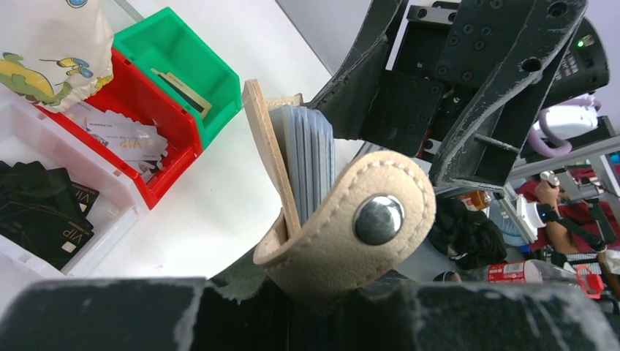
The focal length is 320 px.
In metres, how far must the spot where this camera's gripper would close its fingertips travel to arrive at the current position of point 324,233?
0.091

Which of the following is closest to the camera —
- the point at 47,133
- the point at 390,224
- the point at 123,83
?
the point at 390,224

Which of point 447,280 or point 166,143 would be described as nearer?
point 166,143

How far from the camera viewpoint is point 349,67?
0.571 ft

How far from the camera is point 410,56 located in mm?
211

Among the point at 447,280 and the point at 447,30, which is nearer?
the point at 447,30

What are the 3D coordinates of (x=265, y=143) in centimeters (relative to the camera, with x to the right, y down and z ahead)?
(-1.3, -0.9, 8.3)

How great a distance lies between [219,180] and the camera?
517mm

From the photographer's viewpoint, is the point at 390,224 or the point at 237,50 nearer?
the point at 390,224

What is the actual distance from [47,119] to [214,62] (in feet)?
0.807

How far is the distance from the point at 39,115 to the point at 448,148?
1.291 feet

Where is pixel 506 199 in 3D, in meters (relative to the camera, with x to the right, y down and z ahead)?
(0.829, 0.102, 1.364)

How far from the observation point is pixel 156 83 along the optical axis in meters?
0.413

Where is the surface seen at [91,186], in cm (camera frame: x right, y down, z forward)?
(-27.6, 1.3, 38.7)

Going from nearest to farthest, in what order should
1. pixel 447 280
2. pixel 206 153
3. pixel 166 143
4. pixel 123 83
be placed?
pixel 123 83 → pixel 166 143 → pixel 206 153 → pixel 447 280

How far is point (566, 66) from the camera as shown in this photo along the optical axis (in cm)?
21.9

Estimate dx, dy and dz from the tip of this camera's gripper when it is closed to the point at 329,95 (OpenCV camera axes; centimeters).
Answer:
(0.9, -6.0, 1.3)

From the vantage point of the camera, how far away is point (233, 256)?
491 mm

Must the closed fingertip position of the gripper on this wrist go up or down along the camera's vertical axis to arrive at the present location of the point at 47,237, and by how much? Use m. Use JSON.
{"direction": "down", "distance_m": 0.048}

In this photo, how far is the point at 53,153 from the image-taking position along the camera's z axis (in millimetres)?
360

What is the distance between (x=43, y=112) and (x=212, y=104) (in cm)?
25.1

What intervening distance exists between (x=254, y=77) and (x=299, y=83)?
12.6 cm

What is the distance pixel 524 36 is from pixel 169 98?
40.2 cm

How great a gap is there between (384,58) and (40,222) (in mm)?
395

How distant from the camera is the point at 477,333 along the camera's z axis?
3.0 cm

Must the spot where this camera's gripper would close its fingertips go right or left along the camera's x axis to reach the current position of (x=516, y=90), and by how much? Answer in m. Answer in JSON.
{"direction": "right", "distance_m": 0.094}

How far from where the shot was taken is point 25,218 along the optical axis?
0.336 m
